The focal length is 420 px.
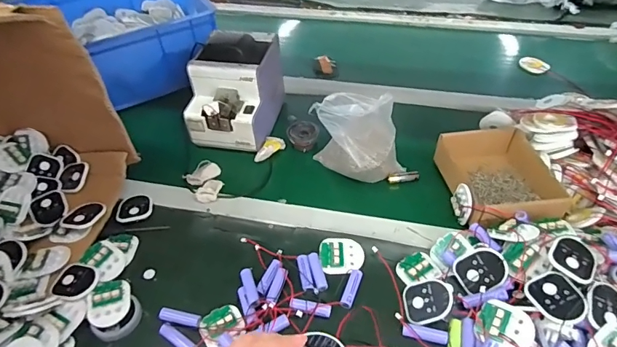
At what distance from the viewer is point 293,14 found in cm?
107.7

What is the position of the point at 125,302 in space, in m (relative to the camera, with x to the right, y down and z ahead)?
(-0.224, 0.157, 0.518)

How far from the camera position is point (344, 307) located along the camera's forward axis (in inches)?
20.15

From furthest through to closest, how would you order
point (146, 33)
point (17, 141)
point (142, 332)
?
1. point (146, 33)
2. point (17, 141)
3. point (142, 332)

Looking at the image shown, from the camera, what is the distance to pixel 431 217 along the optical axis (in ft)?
2.026

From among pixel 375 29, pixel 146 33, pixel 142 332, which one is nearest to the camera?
pixel 142 332

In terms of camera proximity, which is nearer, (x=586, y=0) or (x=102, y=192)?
(x=102, y=192)

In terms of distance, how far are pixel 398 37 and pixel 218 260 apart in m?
0.712

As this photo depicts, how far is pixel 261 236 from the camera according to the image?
1.951 ft

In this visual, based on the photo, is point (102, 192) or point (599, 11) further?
point (599, 11)

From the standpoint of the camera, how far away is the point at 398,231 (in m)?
0.588

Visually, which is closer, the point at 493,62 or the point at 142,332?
the point at 142,332

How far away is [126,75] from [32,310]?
1.480ft

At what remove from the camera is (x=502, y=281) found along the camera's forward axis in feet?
1.615

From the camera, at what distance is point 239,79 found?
0.673m

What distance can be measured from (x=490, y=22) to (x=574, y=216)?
614 millimetres

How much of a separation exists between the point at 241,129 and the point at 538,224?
44.7 cm

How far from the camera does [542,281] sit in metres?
0.472

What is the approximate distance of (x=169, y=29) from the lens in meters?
0.780

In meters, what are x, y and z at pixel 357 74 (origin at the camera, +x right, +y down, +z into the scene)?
(0.104, -0.209, 0.898)

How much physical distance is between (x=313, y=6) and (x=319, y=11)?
0.032m

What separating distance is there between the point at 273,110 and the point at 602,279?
53.8cm

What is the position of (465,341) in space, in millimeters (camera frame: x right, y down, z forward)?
(174, 186, 469)
